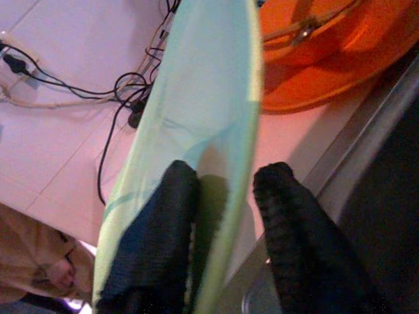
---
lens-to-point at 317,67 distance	29 cm
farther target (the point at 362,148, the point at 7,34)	the point at 7,34
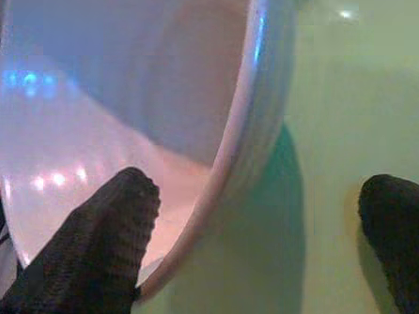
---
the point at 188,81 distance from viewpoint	16 cm
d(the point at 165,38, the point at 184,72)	2 cm
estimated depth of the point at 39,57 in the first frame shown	62 cm
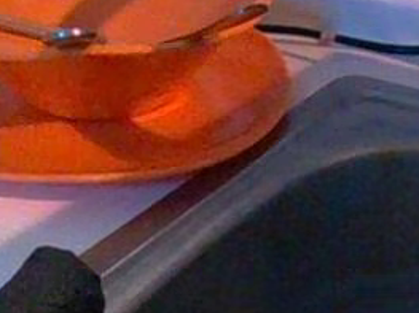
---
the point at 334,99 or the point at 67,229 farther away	the point at 334,99
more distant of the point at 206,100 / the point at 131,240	the point at 206,100
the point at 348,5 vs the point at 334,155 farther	the point at 348,5
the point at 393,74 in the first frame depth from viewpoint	23 cm
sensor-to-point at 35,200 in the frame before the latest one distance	16 cm
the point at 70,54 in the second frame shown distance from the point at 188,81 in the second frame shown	6 cm
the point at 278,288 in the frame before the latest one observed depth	12 cm
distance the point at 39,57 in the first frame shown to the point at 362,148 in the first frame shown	71 cm
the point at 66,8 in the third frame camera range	42 cm
